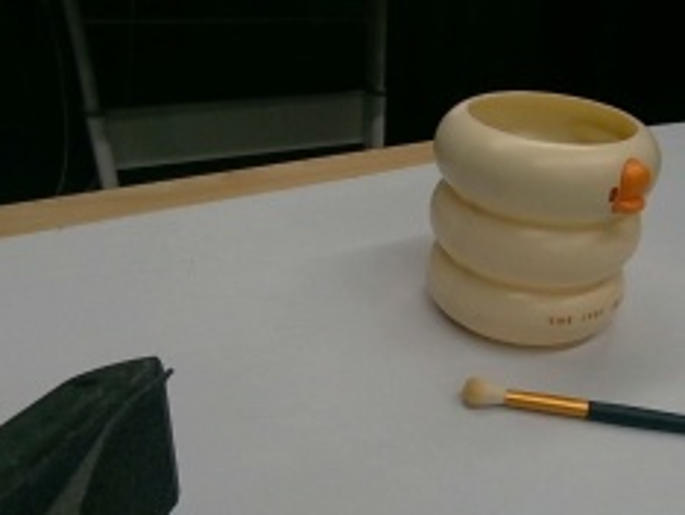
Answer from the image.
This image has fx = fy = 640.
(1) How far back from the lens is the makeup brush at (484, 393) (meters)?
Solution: 0.273
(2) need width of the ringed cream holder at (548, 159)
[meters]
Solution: 0.094
